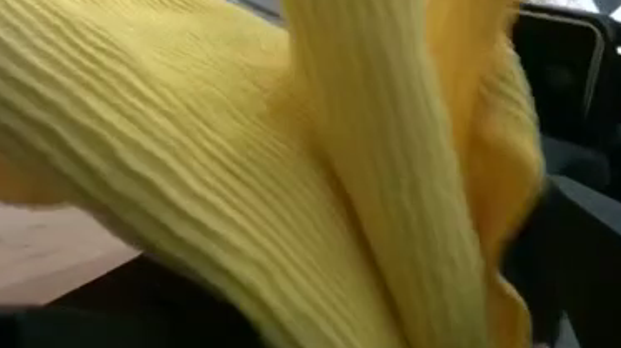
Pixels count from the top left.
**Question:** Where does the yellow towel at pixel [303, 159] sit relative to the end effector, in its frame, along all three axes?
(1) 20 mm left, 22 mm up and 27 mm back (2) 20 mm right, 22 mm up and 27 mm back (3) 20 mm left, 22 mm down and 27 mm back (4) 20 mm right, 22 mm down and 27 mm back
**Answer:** (1)

